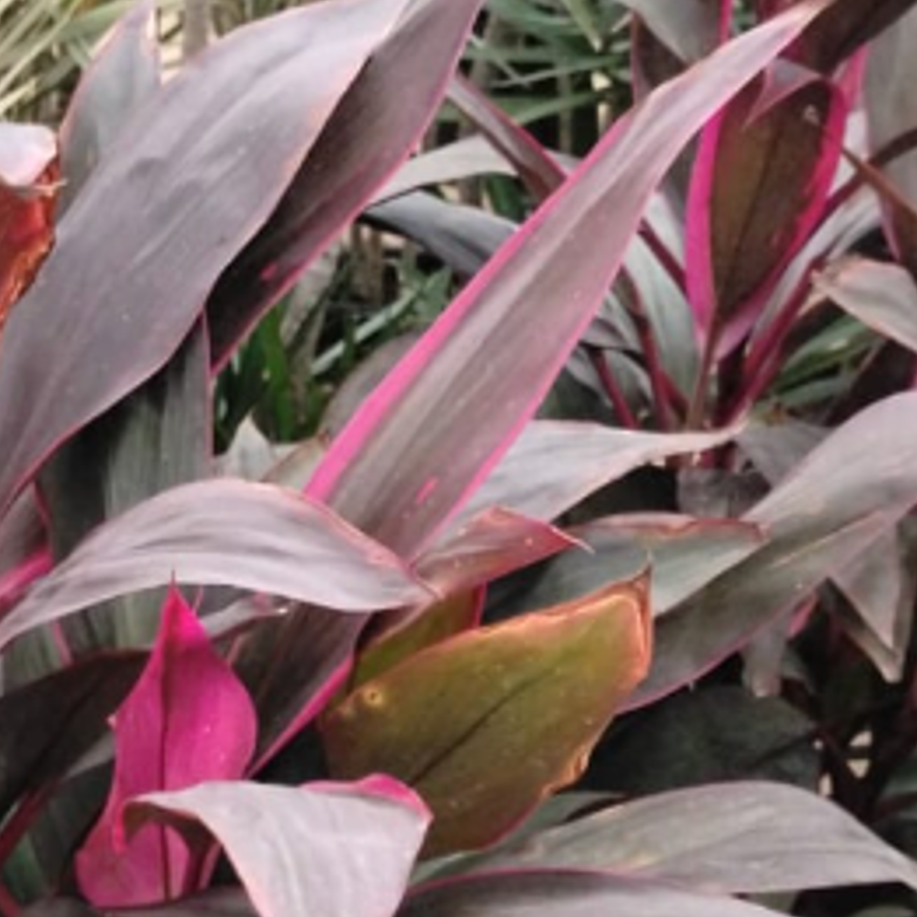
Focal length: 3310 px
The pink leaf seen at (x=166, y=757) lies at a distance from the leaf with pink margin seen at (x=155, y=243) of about 0.22 metres.
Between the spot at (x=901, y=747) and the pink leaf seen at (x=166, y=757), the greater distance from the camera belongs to the spot at (x=901, y=747).
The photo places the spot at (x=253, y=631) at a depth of 1.38 metres.
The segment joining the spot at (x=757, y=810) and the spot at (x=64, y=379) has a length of 0.34 metres.
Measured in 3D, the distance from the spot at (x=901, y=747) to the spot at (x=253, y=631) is 0.77 metres.
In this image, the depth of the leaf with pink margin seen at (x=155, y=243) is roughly 1.37 metres.
